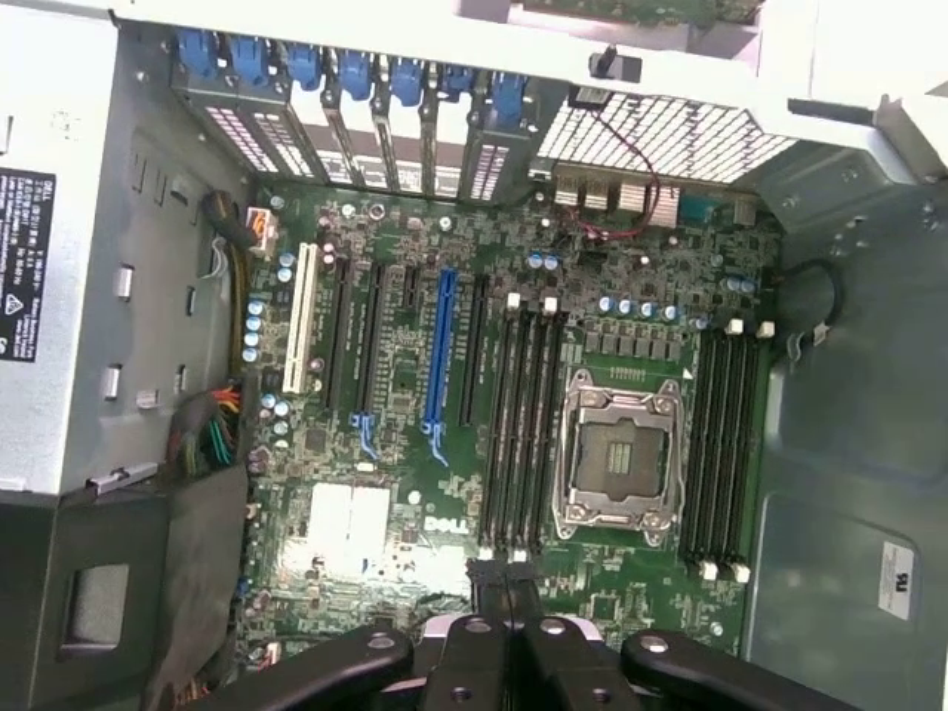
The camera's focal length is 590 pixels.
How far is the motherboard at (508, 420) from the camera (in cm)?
35.8
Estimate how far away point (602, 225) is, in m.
0.359
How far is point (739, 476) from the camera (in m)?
0.359
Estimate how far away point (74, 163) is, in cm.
19.7
